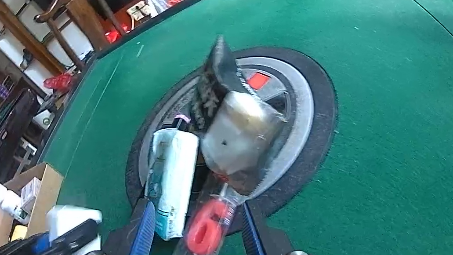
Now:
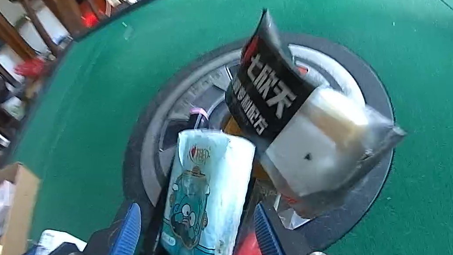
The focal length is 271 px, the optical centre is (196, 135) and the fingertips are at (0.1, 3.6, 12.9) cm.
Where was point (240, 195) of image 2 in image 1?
[186, 174]
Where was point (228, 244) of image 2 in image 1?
[178, 210]
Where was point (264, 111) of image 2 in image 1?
[203, 112]
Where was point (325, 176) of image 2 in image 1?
[240, 157]
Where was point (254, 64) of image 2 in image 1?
[203, 78]
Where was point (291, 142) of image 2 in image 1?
[215, 133]
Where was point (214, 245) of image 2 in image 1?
[167, 209]
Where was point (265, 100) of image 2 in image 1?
[203, 104]
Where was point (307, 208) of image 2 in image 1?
[240, 185]
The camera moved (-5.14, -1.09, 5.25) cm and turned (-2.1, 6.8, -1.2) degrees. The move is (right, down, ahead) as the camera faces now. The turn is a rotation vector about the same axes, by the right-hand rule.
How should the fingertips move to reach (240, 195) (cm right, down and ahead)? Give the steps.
Match in image 1: (186, 174)
Lens distortion: small
With the camera's turn undone = (186, 174) rotated by (2.1, -6.8, 1.2) degrees = (153, 164)
Disparity in x = 153 − 240 = -87 px
Pixels from centre = 153 − 196 = -43 px
Depth = (focal length × move right − pixels from centre × move ahead) ÷ disparity = (271 × (-5.14) − (-43) × 5.25) ÷ (-87) = (-1392.94 − (-225.75)) ÷ (-87) = -1167.19 ÷ (-87) = 13.4 cm
Right of the camera = (x − centre x) × depth ÷ focal length = (240 − 196) × 13.4 ÷ 271 = 2.2 cm
Down from the camera = (y − centre y) × depth ÷ focal length = (195 − 135) × 13.4 ÷ 271 = 3.0 cm
Offset = (right, down, depth) − fingertips = (2.2, 3.0, 13.4) − (0.1, 3.6, 12.9) = (2.1, -0.6, 0.5) cm
Between the fingers? maybe
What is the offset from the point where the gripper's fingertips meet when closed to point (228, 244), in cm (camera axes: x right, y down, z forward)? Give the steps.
Match in image 1: (178, 210)
Lens distortion: small
With the camera's turn undone = (178, 210) rotated by (2.1, -6.8, 1.2) degrees = (144, 200)
Disparity in x = 144 − 228 = -84 px
Pixels from centre = 144 − 196 = -52 px
Depth = (focal length × move right − pixels from centre × move ahead) ÷ disparity = (271 × (-5.14) − (-52) × 5.25) ÷ (-84) = (-1392.94 − (-273)) ÷ (-84) = -1119.94 ÷ (-84) = 13.3 cm
Right of the camera ≈ 1.6 cm
Down from the camera ≈ 5.7 cm
Offset = (right, down, depth) − fingertips = (1.6, 5.7, 13.3) − (0.1, 3.6, 12.9) = (1.5, 2.1, 0.4) cm
Between the fingers? no
